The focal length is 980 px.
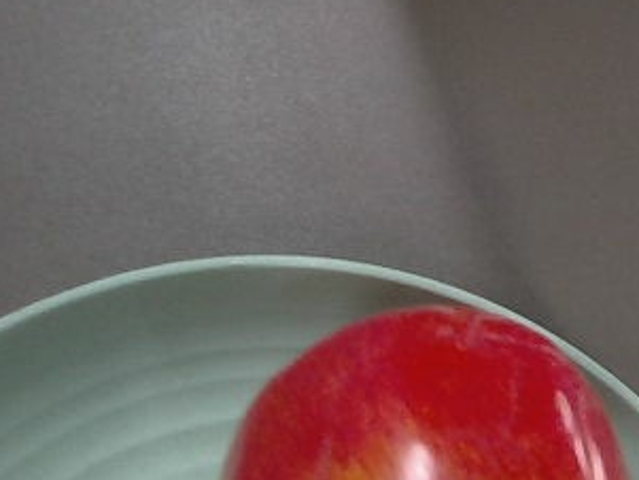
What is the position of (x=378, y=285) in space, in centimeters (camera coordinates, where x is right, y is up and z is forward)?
(1.3, -1.0, 22.1)

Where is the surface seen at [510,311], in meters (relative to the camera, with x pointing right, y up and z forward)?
(0.044, -0.017, 0.226)

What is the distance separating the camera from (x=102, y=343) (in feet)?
0.733

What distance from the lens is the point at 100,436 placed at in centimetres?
22.5

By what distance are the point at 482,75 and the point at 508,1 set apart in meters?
0.025

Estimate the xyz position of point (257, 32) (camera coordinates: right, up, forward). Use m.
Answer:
(-0.016, 0.055, 0.261)

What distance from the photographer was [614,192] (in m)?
0.255

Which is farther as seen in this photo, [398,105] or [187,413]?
[398,105]

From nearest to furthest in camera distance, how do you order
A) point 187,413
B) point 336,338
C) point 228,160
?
point 336,338
point 187,413
point 228,160

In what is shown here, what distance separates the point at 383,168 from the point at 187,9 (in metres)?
0.067

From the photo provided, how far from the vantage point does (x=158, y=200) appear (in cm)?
24.7

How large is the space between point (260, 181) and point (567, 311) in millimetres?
85

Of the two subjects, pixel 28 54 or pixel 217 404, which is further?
pixel 28 54

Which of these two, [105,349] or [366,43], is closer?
[105,349]

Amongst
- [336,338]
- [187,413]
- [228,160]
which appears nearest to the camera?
[336,338]

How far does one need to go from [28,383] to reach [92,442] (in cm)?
1.9

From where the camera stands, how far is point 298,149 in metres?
0.253

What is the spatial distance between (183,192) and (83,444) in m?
0.064

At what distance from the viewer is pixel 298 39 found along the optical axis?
0.261m

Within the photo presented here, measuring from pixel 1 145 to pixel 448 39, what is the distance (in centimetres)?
11.8

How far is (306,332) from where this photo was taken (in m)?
0.228

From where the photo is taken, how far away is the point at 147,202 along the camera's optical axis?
24.7 centimetres

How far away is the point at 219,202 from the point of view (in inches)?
9.77
